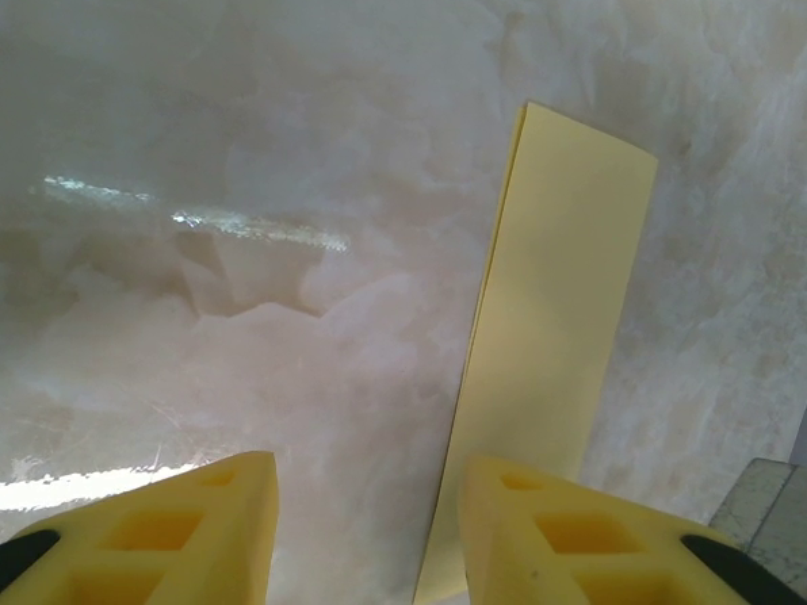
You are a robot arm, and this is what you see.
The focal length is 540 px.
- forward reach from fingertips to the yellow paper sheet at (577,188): 13.4 centimeters.
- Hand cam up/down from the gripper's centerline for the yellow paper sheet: Up.
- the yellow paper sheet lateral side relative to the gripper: Right.
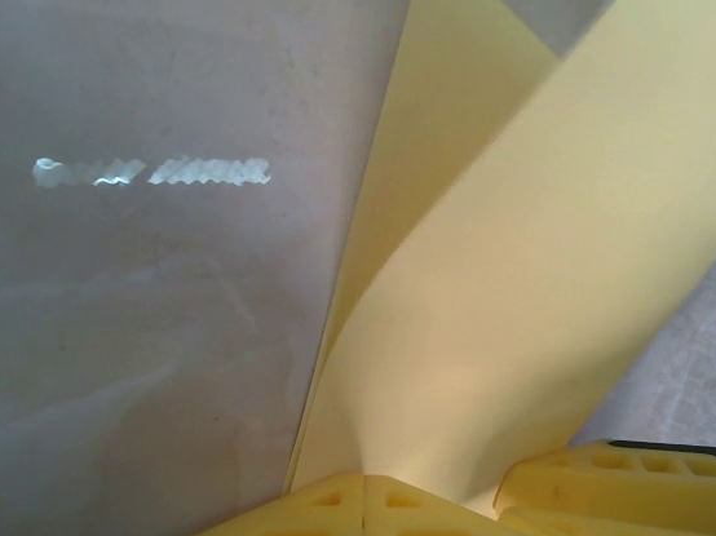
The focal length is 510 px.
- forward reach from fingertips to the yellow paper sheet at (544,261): 3.9 centimeters.
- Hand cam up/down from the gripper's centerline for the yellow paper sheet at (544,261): Up.
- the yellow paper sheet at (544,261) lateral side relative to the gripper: Right.
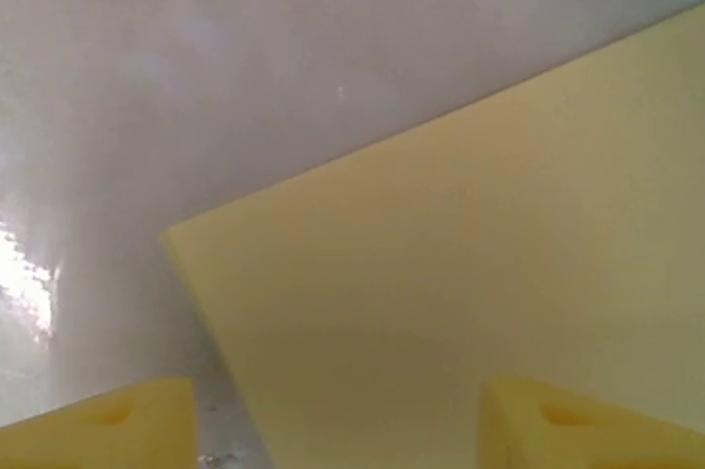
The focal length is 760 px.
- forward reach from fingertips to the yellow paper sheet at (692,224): 2.3 centimeters.
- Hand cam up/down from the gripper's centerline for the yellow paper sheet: Up.
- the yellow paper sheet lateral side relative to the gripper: Right.
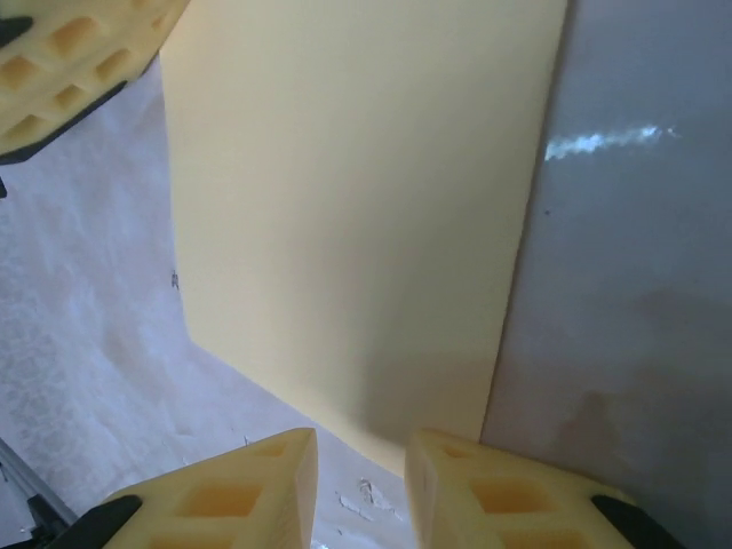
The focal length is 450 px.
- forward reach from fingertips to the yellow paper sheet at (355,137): 1.1 centimeters.
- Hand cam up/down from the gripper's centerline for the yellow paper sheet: Up.
